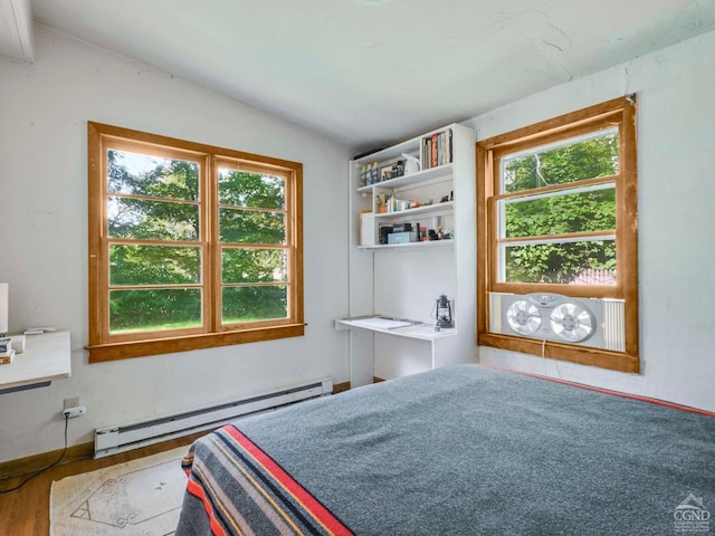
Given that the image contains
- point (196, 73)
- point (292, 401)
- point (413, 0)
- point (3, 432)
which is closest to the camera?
point (413, 0)

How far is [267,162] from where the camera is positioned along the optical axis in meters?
3.30

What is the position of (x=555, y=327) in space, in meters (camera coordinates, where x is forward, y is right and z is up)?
(2.54, 1.32, -0.40)

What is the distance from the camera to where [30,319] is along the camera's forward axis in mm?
2357

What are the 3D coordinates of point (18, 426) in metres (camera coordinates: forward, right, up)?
(2.33, -2.07, -0.96)

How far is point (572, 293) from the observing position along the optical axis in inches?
98.0

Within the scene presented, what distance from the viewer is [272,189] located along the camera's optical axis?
341cm

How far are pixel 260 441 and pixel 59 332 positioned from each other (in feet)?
6.47

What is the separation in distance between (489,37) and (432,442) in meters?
2.03

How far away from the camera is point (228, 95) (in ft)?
10.1

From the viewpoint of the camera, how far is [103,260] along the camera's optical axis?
2.62 meters

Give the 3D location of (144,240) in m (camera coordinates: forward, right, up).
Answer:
(2.79, -1.56, 0.20)

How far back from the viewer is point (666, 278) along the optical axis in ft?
6.77

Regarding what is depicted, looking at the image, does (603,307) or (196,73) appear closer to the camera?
(603,307)

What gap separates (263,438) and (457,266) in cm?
206

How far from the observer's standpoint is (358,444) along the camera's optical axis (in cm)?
115

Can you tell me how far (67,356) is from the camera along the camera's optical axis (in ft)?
5.77

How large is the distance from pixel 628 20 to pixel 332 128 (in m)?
2.21

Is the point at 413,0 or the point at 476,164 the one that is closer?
the point at 413,0

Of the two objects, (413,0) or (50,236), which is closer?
(413,0)

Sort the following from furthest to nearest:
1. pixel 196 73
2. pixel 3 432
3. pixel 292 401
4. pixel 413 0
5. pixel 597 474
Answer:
1. pixel 292 401
2. pixel 196 73
3. pixel 3 432
4. pixel 413 0
5. pixel 597 474

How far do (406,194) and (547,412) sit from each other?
2540 millimetres

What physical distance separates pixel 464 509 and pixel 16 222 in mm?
2879
